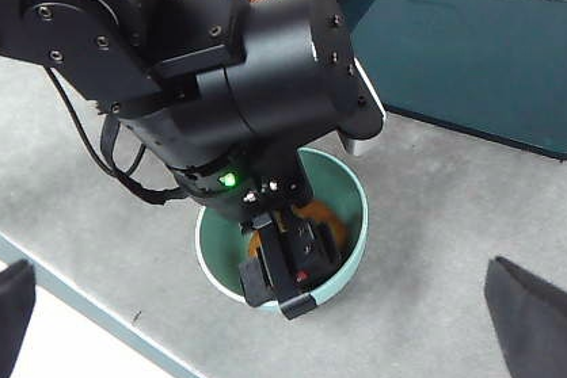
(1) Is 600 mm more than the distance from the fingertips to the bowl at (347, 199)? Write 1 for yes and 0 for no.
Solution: 1
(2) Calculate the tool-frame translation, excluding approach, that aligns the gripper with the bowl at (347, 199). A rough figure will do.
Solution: right: 60 mm, then down: 126 mm
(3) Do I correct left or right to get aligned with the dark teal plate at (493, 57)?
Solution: right
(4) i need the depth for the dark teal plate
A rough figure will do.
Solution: 501 mm
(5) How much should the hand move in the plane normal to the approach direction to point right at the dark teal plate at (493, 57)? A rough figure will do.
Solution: right: 190 mm, then down: 53 mm
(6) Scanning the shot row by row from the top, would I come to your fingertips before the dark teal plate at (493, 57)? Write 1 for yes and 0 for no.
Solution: 0
